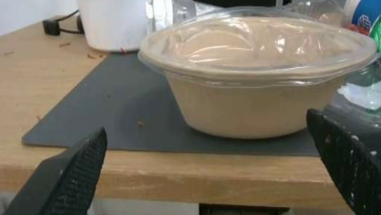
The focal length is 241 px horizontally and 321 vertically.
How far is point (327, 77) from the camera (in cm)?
16.6
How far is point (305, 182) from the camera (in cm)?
18.5
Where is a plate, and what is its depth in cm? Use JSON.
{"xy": [254, 73], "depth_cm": 16.4}
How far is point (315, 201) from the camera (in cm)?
18.7
